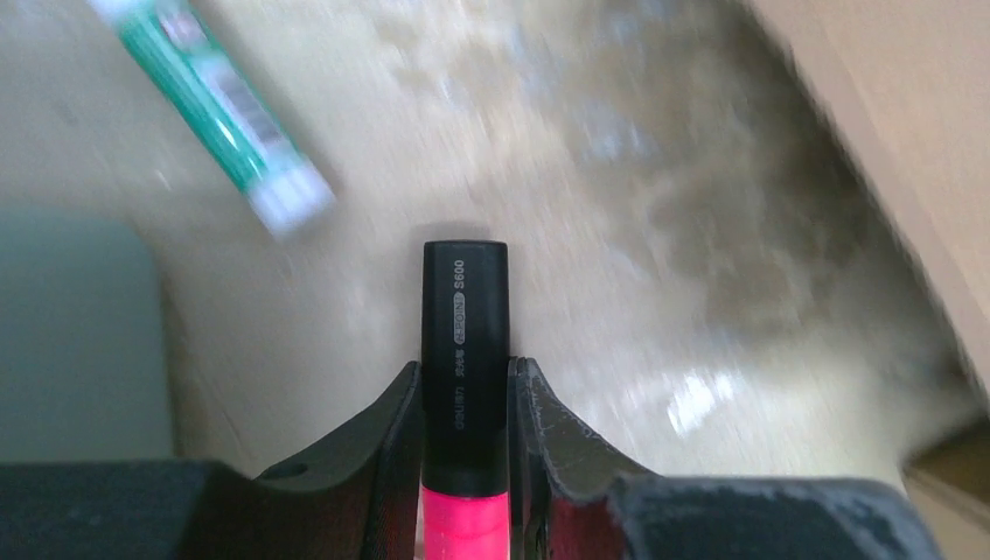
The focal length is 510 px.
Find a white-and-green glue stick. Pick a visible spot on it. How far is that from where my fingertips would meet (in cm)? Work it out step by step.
Where the fingertips would meet: at (476, 365), depth ≈ 14.8 cm
White-and-green glue stick: at (166, 37), depth ≈ 12.0 cm
Ahead = object depth − fingertip depth = 12.0 − 14.8 = -2.8 cm
Right of the fingertips ≈ -7.4 cm
Down from the fingertips ≈ -8.3 cm
Distance = √(ahead² + right² + down²) = √((-2.8)² + (-7.4)² + (-8.3)²) = 11.5 cm
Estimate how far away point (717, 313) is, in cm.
16.2
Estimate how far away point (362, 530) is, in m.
0.06
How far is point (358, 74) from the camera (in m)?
0.14
